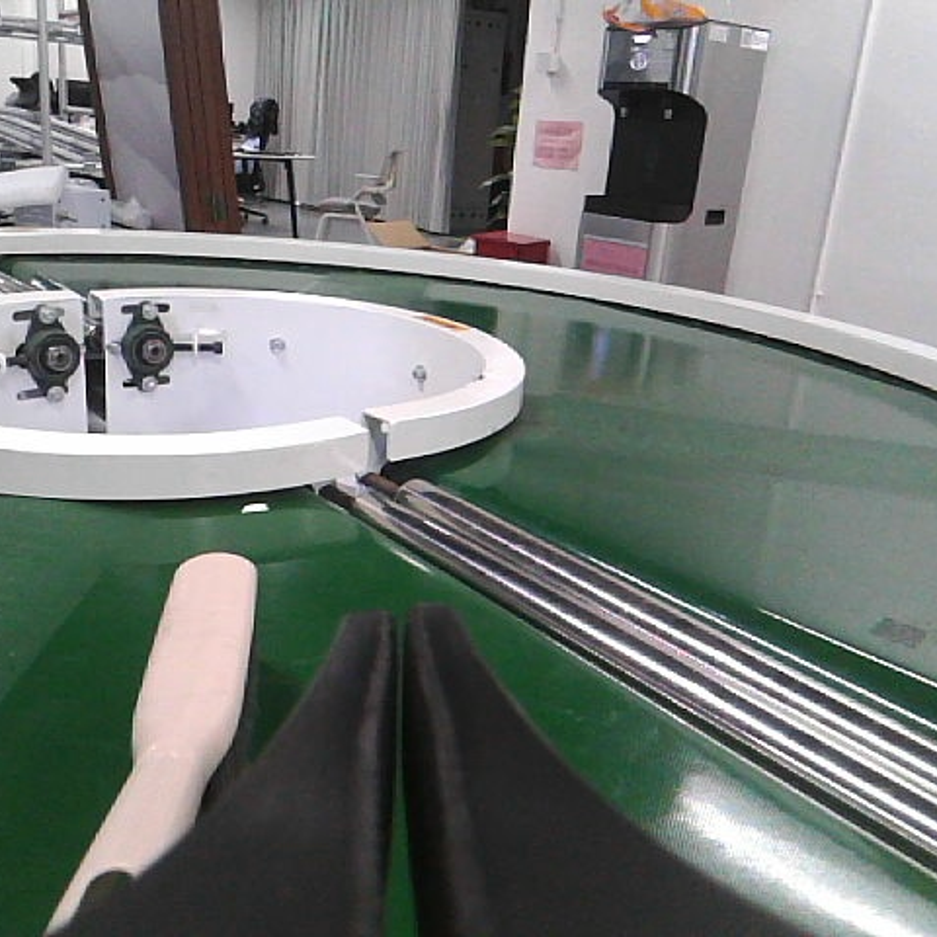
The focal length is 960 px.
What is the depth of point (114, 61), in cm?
214.0
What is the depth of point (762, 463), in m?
0.81
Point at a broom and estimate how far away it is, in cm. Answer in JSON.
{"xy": [186, 684], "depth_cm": 34.3}
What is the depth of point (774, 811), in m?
0.39
